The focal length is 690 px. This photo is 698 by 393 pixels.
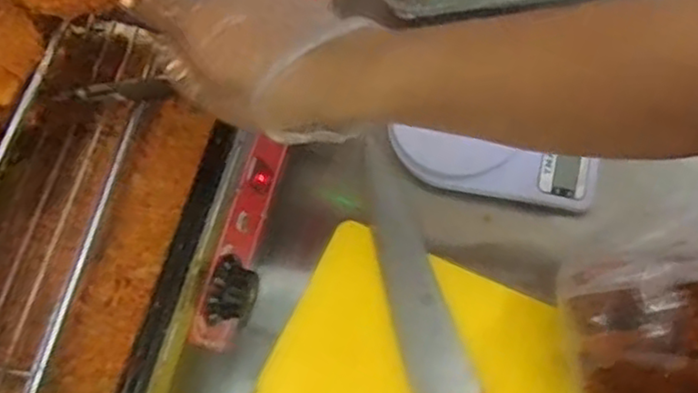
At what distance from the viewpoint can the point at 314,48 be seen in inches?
14.98

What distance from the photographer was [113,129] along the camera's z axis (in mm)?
559

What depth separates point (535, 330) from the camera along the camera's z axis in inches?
22.43

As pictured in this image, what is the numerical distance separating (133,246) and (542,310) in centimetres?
32.4

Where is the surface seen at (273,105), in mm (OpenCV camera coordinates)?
(-41, -52, 400)

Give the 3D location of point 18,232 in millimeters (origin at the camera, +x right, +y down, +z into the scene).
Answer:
(-232, 24, 552)

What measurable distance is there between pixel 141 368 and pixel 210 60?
224 mm

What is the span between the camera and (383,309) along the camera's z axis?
603 mm

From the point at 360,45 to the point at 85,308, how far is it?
280 millimetres

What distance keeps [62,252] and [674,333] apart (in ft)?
1.462

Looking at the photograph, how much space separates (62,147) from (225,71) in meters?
0.219

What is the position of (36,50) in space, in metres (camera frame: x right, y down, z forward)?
(-0.167, -0.081, 0.412)

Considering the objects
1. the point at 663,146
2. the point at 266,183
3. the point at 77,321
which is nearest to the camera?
the point at 663,146

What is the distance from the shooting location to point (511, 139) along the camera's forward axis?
379 millimetres

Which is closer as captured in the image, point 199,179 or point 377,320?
point 199,179

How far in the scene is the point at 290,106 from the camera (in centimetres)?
39.9

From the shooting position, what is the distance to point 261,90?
0.398 meters

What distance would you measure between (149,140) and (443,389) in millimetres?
301

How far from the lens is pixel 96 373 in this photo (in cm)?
51.4

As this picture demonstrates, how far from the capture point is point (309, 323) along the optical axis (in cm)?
61.2

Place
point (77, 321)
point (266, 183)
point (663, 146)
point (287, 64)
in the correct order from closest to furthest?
1. point (663, 146)
2. point (287, 64)
3. point (77, 321)
4. point (266, 183)

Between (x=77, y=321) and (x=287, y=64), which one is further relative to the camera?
(x=77, y=321)

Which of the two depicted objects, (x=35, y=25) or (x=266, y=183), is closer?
(x=35, y=25)
